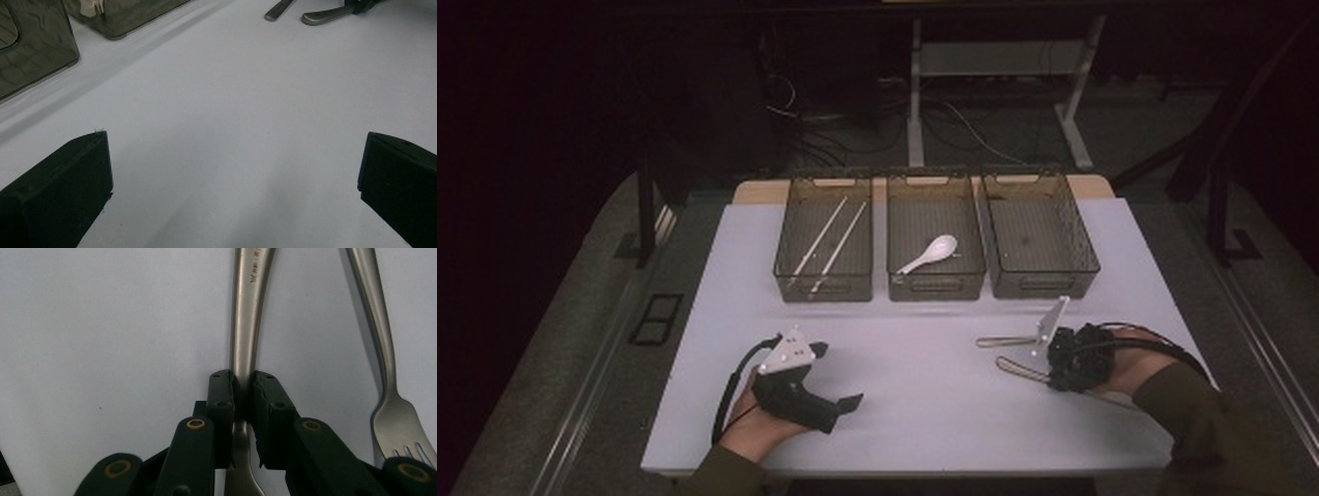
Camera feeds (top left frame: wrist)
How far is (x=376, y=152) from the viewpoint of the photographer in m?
0.079

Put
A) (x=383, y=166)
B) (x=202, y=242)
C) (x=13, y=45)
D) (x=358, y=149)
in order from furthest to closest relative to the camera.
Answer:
(x=358, y=149), (x=13, y=45), (x=202, y=242), (x=383, y=166)

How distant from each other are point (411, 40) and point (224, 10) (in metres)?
0.208

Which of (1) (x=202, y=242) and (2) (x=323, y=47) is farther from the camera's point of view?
(2) (x=323, y=47)

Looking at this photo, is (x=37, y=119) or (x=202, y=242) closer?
(x=202, y=242)

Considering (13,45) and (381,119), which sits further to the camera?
(381,119)

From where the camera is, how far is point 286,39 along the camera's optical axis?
9.91 inches

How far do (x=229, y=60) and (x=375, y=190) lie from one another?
16.2 cm

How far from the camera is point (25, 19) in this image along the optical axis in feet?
0.480

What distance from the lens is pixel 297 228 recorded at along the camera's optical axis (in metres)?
0.136

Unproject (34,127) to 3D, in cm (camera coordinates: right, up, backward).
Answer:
(-11.2, -0.2, -15.1)

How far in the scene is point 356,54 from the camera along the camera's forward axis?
251 millimetres

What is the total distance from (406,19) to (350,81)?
0.565 ft

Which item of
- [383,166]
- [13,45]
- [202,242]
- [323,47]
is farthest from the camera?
[323,47]

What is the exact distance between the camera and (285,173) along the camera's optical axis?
0.157 m

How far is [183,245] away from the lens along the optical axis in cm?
12.3

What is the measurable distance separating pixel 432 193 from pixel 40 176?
0.314 feet

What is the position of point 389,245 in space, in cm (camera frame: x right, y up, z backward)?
(9.1, -6.5, -13.7)

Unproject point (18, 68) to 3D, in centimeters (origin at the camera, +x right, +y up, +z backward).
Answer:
(-12.7, 3.5, -15.7)

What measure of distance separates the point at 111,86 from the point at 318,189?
154mm

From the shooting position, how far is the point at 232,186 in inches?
5.76

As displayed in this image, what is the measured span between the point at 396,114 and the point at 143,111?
0.639 ft

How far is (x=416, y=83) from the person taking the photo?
0.763 feet
